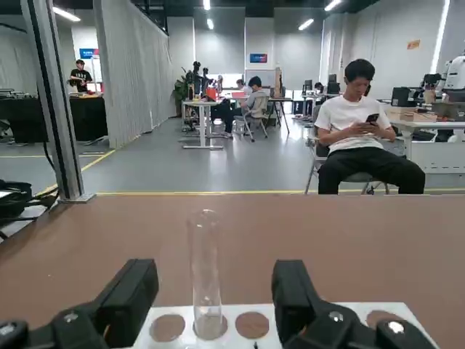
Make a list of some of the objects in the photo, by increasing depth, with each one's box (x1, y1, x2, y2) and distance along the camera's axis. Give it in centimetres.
1. gray chair: [304, 128, 390, 195]; 221.3 cm
2. white desk: [388, 113, 465, 174]; 224.3 cm
3. white desk: [182, 100, 224, 150]; 501.5 cm
4. gray chair: [235, 96, 269, 143]; 505.2 cm
5. white curtain: [94, 0, 175, 148]; 531.8 cm
6. white curtain: [0, 26, 37, 95]; 569.2 cm
7. black computer monitor: [327, 81, 341, 95]; 608.2 cm
8. white curtain: [194, 7, 246, 74]; 617.3 cm
9. white desk: [301, 94, 341, 119]; 619.3 cm
10. black computer monitor: [302, 80, 313, 95]; 619.4 cm
11. green potted plant: [173, 75, 188, 117]; 669.3 cm

